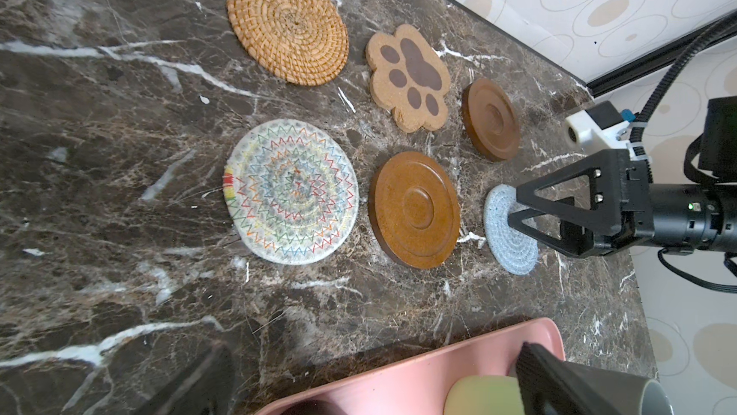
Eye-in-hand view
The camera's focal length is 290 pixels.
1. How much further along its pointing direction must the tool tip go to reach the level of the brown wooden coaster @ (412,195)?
19.6 centimeters in the pointing direction.
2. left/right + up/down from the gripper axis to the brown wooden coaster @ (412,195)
Aligning the claw with the brown wooden coaster @ (412,195) in the gripper frame takes 3.9 centimeters to the right and 4.0 centimeters down.
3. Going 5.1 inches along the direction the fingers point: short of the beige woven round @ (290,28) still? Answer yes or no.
yes
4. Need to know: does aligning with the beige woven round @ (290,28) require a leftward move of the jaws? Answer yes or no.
yes
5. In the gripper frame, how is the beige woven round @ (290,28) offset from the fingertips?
Using the gripper's own axes, the move from the fingertips to the beige woven round @ (290,28) is 7.2 centimeters to the left, 9.8 centimeters up and 22.6 centimeters forward.
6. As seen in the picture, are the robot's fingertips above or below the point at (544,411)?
In the picture, the robot's fingertips are above the point at (544,411).
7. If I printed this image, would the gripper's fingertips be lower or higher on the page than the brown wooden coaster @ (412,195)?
The gripper's fingertips are lower in the image.
